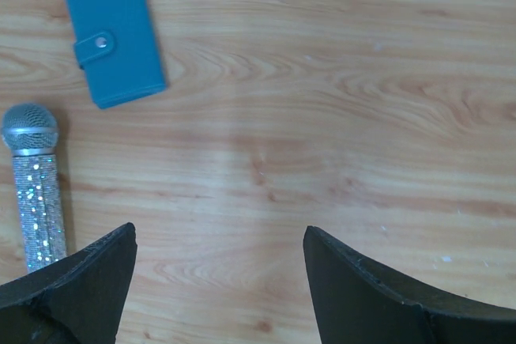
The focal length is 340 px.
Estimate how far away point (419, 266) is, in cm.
34.3
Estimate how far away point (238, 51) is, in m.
0.331
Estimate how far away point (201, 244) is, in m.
0.362
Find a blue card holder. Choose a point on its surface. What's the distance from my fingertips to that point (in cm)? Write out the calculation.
Where the fingertips would meet: pixel (219, 233), depth ≈ 14.9 cm
Blue card holder: pixel (117, 55), depth ≈ 32.4 cm
Ahead = object depth − fingertip depth = 32.4 − 14.9 = 17.5 cm
Right of the fingertips ≈ -9.9 cm
Down from the fingertips ≈ -14.8 cm
Total distance = √(ahead² + right² + down²) = √(17.5² + (-9.9)² + (-14.8)²) = 25.0 cm
